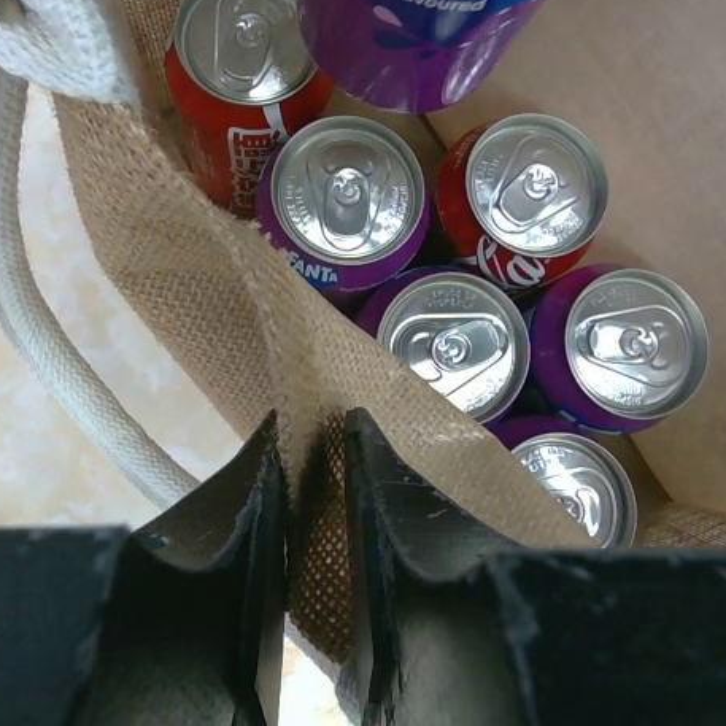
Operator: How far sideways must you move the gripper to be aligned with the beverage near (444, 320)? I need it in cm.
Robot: Just about 4.2 cm to the right.
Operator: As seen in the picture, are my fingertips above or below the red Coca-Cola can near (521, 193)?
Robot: The fingertips appear below the red Coca-Cola can near (521, 193) in the picture.
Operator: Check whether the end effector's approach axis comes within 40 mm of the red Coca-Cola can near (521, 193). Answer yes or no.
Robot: No.
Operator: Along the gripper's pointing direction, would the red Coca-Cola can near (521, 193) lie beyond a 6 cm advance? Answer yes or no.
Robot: Yes.
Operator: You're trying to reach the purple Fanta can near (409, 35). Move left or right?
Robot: Right, that's it.
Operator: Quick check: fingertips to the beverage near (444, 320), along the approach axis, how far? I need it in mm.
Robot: The beverage near (444, 320) is 64 mm ahead.
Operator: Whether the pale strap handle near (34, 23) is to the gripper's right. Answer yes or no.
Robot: No.
